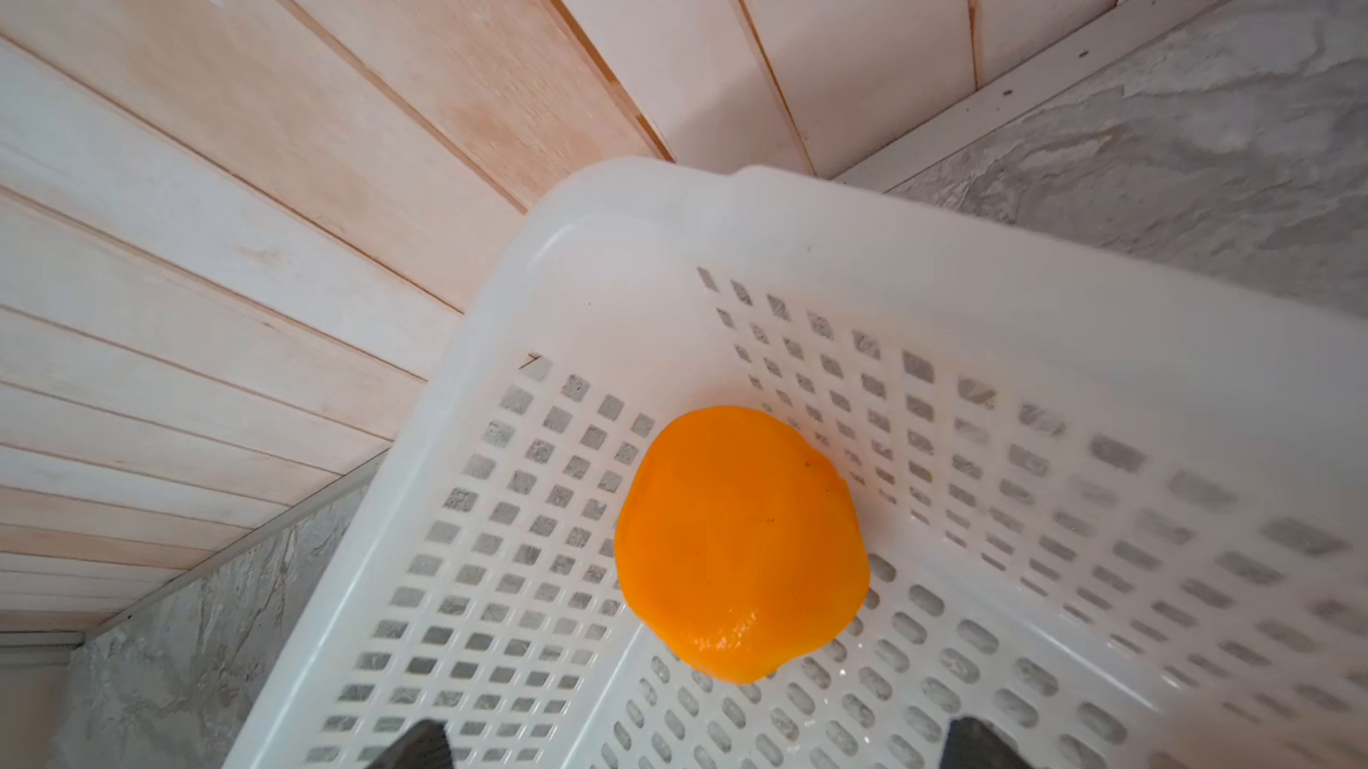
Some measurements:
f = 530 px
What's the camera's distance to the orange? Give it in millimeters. Maybe 137 mm.
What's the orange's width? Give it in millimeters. Looks like 72 mm.
